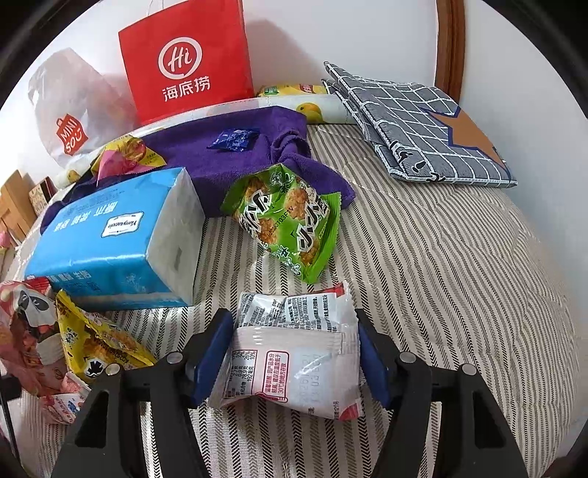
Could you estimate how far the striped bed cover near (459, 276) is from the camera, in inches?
5.3
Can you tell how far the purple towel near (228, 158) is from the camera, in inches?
9.7
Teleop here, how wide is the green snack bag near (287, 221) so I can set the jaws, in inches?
2.0
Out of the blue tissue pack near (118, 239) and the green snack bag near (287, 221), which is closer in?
blue tissue pack
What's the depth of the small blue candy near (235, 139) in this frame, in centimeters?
25.3
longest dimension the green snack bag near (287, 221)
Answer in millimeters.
78
